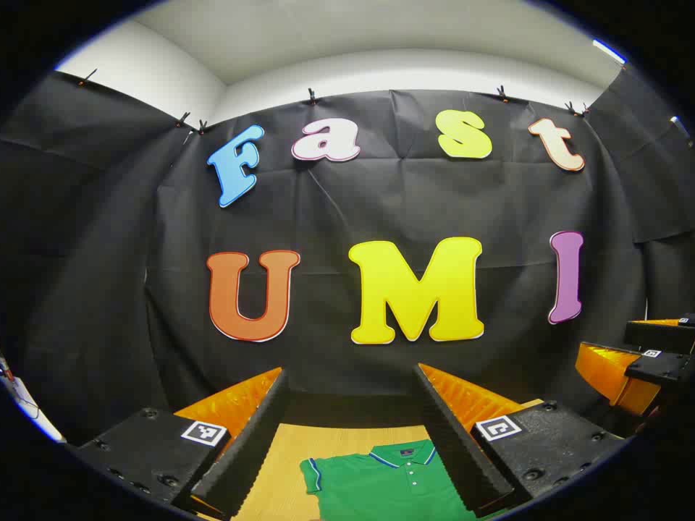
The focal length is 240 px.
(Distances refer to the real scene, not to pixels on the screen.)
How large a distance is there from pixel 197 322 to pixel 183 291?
0.361ft

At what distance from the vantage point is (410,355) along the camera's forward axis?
0.504 metres

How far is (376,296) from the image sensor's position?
52.7 centimetres

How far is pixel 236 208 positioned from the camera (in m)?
0.575

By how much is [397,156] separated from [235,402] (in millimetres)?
663

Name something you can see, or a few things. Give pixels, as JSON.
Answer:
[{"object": "green shirt", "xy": [390, 481]}]

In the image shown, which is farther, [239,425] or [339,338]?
[339,338]

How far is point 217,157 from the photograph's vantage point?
582mm

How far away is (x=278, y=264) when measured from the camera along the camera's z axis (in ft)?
1.817

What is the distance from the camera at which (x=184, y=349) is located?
0.529 m

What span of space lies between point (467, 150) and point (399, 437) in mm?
953

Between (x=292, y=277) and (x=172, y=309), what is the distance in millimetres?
411

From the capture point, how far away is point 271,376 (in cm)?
12.3

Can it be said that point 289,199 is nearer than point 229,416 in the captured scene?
No

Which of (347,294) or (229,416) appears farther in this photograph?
(347,294)

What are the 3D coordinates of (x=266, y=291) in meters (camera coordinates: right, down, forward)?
(-0.201, 0.088, 0.547)

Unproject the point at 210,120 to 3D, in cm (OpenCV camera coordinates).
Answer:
(-51.5, -59.5, 59.8)

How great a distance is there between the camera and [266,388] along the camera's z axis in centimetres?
10.8
